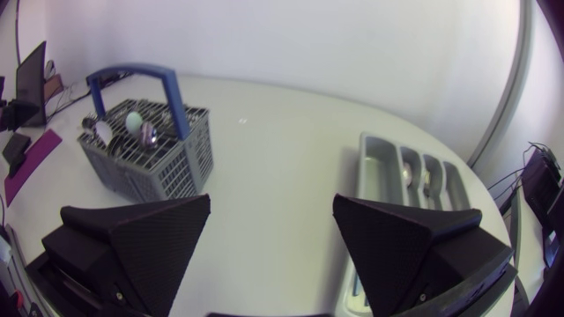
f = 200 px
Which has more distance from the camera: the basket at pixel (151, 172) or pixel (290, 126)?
Pixel (290, 126) is more distant.
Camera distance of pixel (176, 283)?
It's about 62 mm away.
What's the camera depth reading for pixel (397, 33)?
That's 482 mm.
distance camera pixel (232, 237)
Estimated at 265 mm.
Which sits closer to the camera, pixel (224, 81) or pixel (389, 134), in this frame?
I'd say pixel (389, 134).
